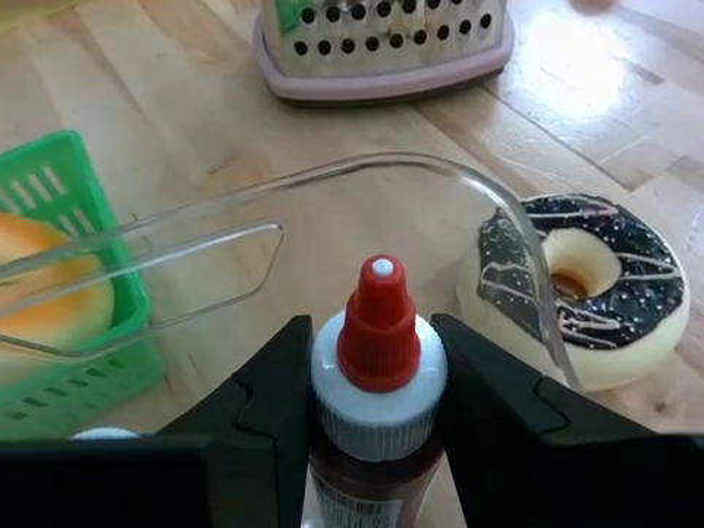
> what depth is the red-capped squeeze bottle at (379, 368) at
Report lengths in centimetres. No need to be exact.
8 centimetres.
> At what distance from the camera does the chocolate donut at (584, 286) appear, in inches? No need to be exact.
7 inches.
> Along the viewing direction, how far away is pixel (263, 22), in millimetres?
287 millimetres.
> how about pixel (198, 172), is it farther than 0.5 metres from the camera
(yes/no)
No.
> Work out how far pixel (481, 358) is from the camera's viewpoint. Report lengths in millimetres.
82 millimetres.
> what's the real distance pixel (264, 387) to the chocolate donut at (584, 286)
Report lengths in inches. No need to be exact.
6 inches.
